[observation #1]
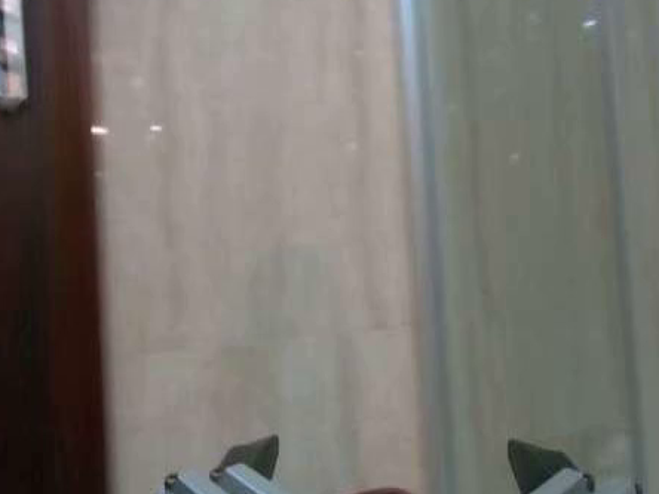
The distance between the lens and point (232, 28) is 77.9 cm.
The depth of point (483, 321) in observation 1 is 87.4 cm.
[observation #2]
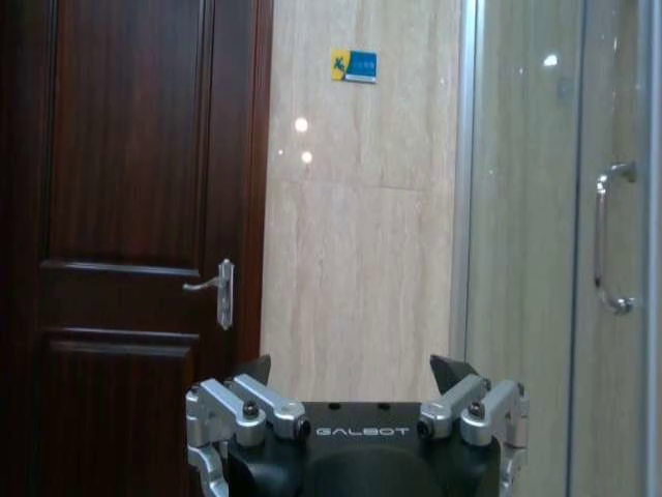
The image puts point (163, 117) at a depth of 94.5 cm.
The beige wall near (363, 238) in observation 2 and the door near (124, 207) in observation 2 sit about 66.9 cm from each other.
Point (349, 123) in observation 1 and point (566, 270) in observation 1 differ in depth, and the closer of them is point (349, 123) in observation 1.
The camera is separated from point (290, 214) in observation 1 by 77.3 cm.
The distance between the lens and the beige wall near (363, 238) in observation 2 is 88.1 cm.
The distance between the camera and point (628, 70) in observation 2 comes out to 46.3 cm.
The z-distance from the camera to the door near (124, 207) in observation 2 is 93.1 cm.
